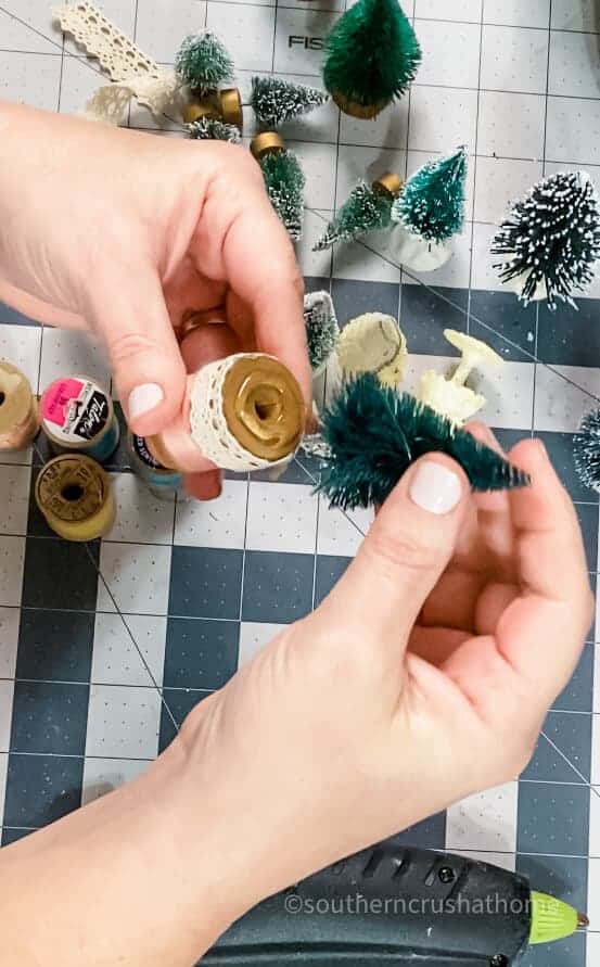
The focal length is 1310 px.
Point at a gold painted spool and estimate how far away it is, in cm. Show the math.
Location: (264, 407)
Edge pixels: (246, 357), (281, 458)
Size in the image = sqrt((281 - 246)^2 + (458 - 357)^2) = 107 px
Actual size ≈ 3.2 cm
Distance = focal length * actual size / size in the image = 1310 * 3.2 / 107 = 39.2 cm
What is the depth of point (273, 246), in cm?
48.6
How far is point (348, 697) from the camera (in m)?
0.408
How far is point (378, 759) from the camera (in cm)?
41.5
